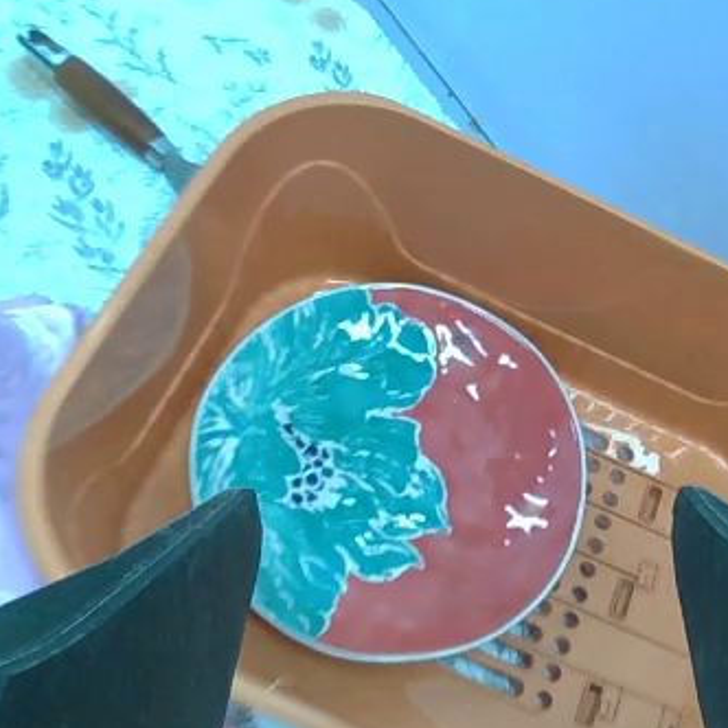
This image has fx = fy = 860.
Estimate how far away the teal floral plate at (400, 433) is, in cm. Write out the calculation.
True size ≈ 21.3 cm
Edges: (302, 303), (487, 639)
Size in pixels = sqrt((487 - 302)^2 + (639 - 303)^2) = 384 px
Distance = focal length * true size / size in pixels = 860 * 21.3 / 384 = 47.7 cm
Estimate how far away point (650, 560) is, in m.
0.516
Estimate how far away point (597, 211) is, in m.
0.426
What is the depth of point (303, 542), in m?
0.453
